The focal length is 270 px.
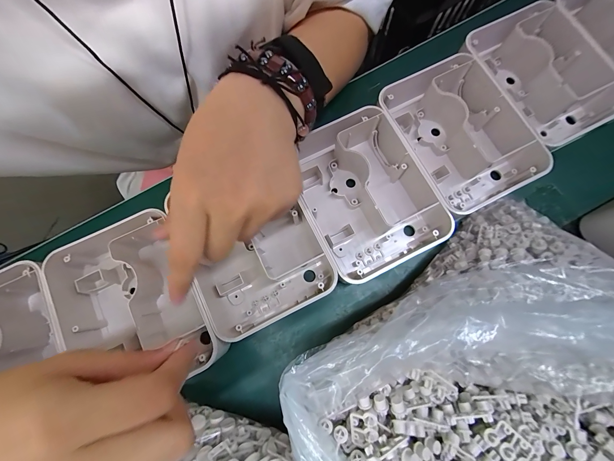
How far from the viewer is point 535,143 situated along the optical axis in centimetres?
21.7

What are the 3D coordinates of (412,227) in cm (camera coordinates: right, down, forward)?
(9.5, -0.2, 24.3)

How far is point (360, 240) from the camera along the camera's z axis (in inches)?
9.41

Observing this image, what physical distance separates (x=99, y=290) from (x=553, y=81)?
16.85 inches

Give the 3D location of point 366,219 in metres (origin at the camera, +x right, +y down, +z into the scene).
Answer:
(0.054, -0.010, 0.244)

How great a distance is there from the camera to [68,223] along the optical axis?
1.044 m

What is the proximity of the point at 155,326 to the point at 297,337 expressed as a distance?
4.65 inches

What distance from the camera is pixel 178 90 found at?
8.26 inches

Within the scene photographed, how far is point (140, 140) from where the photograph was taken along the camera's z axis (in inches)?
9.02

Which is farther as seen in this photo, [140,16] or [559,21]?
[559,21]

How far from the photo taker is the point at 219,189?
0.460ft

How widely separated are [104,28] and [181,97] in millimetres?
57

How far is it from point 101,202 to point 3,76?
1.188m

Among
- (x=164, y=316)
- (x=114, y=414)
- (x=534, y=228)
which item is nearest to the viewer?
(x=114, y=414)

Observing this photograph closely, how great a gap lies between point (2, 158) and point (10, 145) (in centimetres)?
1.0

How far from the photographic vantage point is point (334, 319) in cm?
23.2

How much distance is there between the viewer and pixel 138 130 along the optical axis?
218mm

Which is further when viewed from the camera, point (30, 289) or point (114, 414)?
point (30, 289)

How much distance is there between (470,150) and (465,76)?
0.075 metres

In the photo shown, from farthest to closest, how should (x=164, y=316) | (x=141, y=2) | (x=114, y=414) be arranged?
(x=164, y=316) → (x=141, y=2) → (x=114, y=414)

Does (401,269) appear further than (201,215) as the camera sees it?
Yes

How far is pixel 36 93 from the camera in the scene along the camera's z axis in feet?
0.537

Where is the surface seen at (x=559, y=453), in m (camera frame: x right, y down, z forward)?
(0.136, 0.120, 0.146)
